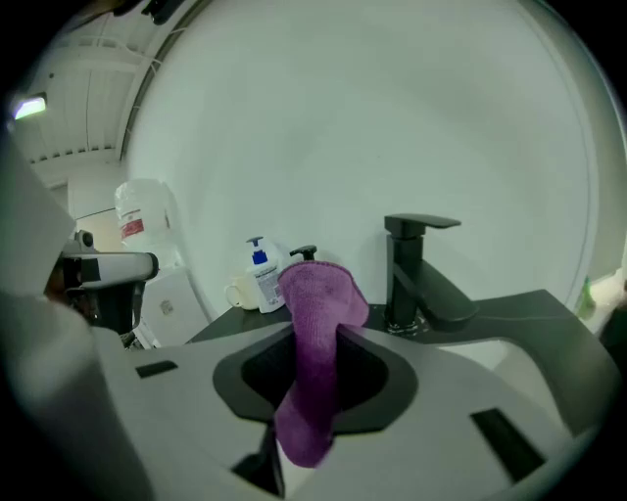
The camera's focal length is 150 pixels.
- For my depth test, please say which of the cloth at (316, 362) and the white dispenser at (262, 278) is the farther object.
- The white dispenser.
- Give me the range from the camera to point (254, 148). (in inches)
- It's about 11.3 inches away.
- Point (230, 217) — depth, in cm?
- Estimated at 38.0 centimeters.
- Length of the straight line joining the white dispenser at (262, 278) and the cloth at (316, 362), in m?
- Roughly 0.251 meters in a straight line.
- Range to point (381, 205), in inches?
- Around 9.3 inches.
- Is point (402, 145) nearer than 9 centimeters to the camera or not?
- no
